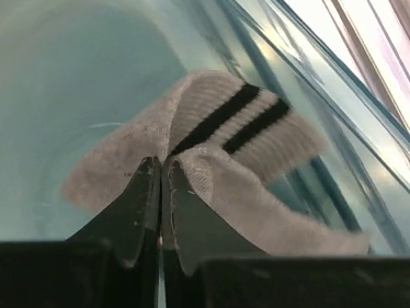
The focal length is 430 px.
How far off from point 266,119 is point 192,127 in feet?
0.123

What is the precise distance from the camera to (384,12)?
0.721ft

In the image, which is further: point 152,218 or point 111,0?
point 111,0

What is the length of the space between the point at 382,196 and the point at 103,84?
0.531ft

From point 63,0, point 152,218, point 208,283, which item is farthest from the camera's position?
point 63,0

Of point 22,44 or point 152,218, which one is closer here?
point 152,218

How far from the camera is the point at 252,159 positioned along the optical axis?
19.7 centimetres

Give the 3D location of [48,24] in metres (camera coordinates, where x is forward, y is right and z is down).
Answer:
(0.220, -0.085, -0.070)

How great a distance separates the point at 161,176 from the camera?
0.125m

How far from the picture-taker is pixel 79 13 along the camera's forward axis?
0.219 m

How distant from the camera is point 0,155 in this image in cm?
23.9

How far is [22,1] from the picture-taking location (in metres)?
0.216

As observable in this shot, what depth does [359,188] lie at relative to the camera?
0.242m

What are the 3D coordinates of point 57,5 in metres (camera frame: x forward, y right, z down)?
(0.218, -0.080, -0.080)

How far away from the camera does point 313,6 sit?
21.8 cm

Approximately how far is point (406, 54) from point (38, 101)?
0.644 ft

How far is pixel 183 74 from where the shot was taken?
0.228 meters

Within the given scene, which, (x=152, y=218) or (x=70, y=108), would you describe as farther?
(x=70, y=108)

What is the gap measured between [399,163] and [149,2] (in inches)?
6.16

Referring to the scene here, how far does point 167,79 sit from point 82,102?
49 millimetres

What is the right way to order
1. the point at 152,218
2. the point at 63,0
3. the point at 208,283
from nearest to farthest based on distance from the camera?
the point at 208,283 < the point at 152,218 < the point at 63,0

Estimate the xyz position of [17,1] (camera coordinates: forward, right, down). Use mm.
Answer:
(216, -102, -82)

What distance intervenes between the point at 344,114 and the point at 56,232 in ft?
0.575
